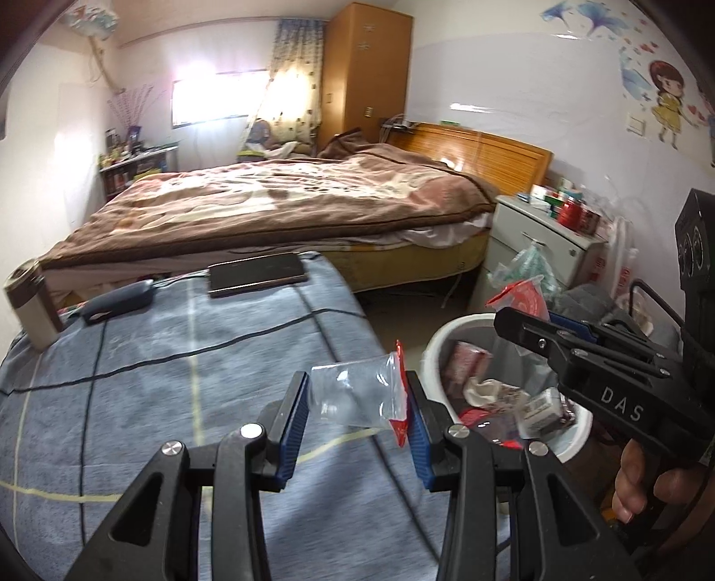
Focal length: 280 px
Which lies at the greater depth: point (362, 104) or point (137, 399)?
Point (362, 104) is further away.
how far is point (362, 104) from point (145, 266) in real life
It's about 78.7 in.
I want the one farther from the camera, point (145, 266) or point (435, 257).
I think point (435, 257).
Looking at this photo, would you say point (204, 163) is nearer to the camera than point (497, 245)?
nope
